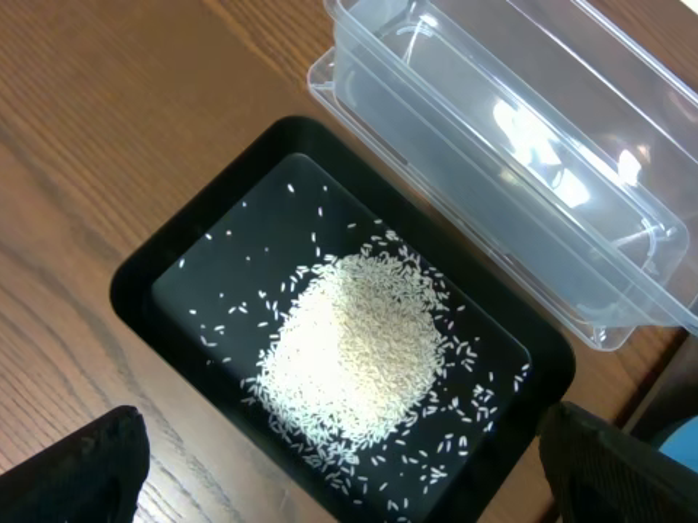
**the depth at the black tray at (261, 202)? Measure in metres. Tell me briefly.**
0.357 meters, roughly.

**Operator question: is the black tray to the gripper's left in this view?**
Yes

